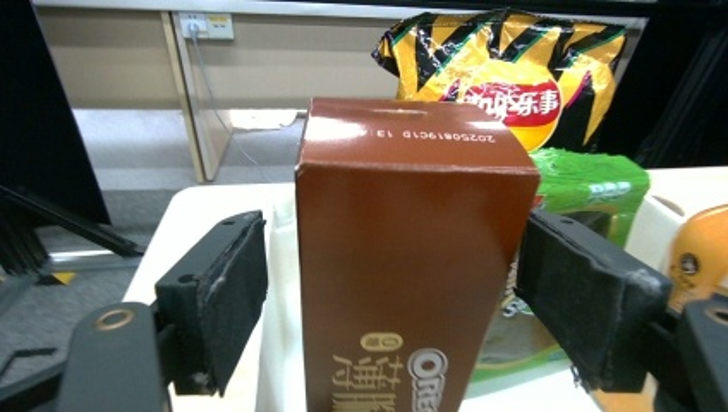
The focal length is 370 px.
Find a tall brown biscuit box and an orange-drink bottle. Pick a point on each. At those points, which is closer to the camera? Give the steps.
Tall brown biscuit box: at (404, 258), depth ≈ 9.0 cm
Orange-drink bottle: at (699, 249), depth ≈ 16.6 cm
Compare the depths: 9.0 < 16.6
Closer to the camera: tall brown biscuit box
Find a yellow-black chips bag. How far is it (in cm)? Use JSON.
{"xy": [505, 78], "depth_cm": 20.8}
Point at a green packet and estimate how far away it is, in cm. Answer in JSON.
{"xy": [593, 175], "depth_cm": 20.3}
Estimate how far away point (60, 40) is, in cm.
129.8
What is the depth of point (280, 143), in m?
1.95
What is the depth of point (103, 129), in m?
2.02
